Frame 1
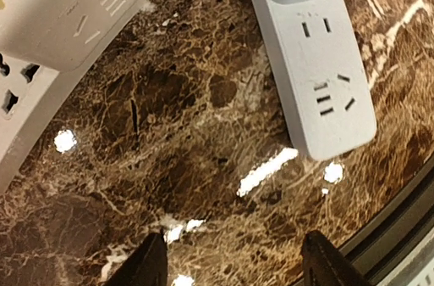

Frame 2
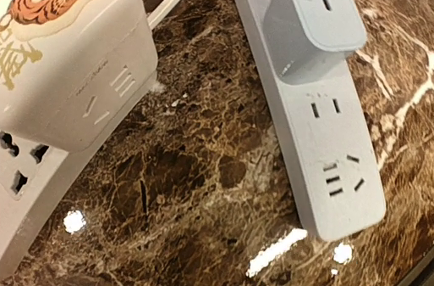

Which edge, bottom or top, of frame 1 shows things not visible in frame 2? Bottom
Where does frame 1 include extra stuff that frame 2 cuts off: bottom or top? Bottom
